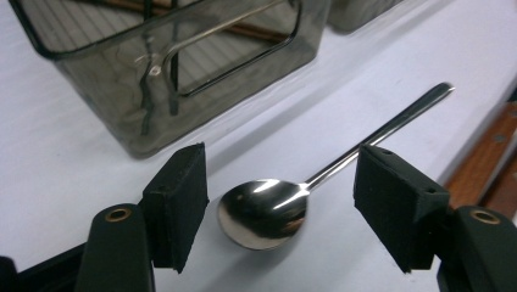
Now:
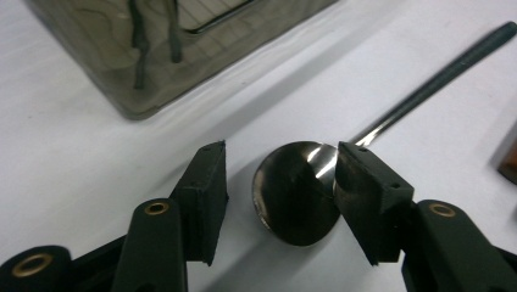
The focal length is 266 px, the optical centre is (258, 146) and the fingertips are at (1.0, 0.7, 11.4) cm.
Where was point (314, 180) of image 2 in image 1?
[275, 209]
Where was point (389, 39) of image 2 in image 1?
[349, 94]
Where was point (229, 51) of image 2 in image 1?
[218, 104]
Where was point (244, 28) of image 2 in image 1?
[231, 85]
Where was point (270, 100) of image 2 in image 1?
[248, 143]
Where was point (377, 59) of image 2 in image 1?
[338, 110]
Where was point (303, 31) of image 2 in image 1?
[279, 86]
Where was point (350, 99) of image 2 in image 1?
[313, 143]
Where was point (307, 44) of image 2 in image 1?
[282, 97]
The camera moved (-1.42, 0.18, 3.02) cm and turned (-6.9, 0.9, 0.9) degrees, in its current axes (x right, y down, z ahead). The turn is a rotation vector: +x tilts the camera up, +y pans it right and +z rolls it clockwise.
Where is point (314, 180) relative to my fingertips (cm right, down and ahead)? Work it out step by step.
In image 1: (275, 209)
Lens distortion: small
With the camera's turn undone = (275, 209) rotated by (6.9, -0.9, -0.9) degrees = (271, 176)
Shift in x = 271 - 314 = -43 px
Pixels from centre = 271 - 258 = 13 px
Depth = (focal length × move right - pixels from centre × move ahead) / shift = (266 × (-1.42) - 13 × 3.02) / (-43) = (-377.72 - 39.26) / (-43) = -416.98 / (-43) = 9.7 cm
Right of the camera = (x - centre x) × depth / focal length = (314 - 258) × 9.7 / 266 = 2.0 cm
Down from the camera = (y - centre y) × depth / focal length = (180 - 146) × 9.7 / 266 = 1.2 cm
From the fingertips = (right, down, depth) - fingertips = (2.0, 1.2, 9.7) - (1.0, 0.7, 11.4) = (1.0, 0.5, -1.7) cm
Between the fingers? yes
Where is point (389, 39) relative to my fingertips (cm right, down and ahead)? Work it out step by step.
In image 1: (349, 94)
Lens distortion: small
With the camera's turn undone = (349, 94) rotated by (6.9, -0.9, -0.9) degrees = (346, 59)
Shift in x = 346 - 389 = -43 px
Pixels from centre = 346 - 258 = 88 px
Depth = (focal length × move right - pixels from centre × move ahead) / shift = (266 × (-1.42) - 88 × 3.02) / (-43) = (-377.72 - 265.76) / (-43) = -643.48 / (-43) = 15.0 cm
Right of the camera = (x - centre x) × depth / focal length = (389 - 258) × 15.0 / 266 = 7.4 cm
Down from the camera = (y - centre y) × depth / focal length = (39 - 146) × 15.0 / 266 = -6.0 cm
From the fingertips = (right, down, depth) - fingertips = (7.4, -6.0, 15.0) - (1.0, 0.7, 11.4) = (6.4, -6.7, 3.6) cm
Between the fingers? no
